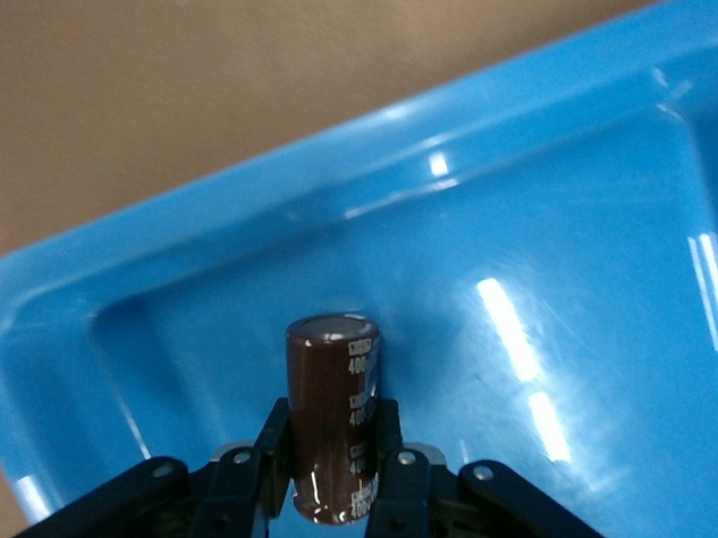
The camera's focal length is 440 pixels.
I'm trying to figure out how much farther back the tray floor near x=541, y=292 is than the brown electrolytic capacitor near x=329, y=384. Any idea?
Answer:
It's 0.9 inches farther away.
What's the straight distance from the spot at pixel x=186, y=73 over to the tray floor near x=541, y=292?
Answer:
5.4 inches
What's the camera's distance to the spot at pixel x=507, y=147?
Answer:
Depth: 5.4 inches.
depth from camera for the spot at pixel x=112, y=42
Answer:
It's 5.6 inches away.
